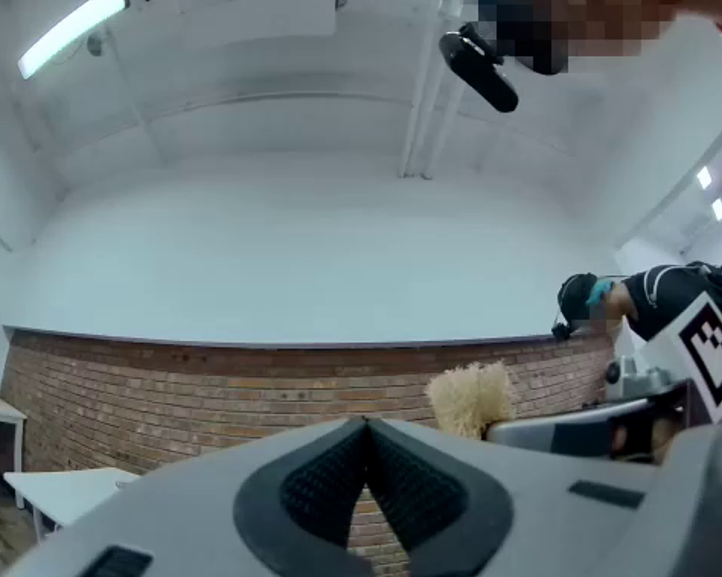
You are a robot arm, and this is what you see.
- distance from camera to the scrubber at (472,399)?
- 11.8 centimetres
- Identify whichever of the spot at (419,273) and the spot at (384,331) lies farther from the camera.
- The spot at (419,273)
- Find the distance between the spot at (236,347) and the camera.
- 112.7 centimetres
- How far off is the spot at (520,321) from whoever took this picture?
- 124.6 centimetres
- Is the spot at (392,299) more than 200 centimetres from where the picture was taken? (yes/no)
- No
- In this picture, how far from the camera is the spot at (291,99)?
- 155.6 centimetres
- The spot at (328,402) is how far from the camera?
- 104.6 centimetres
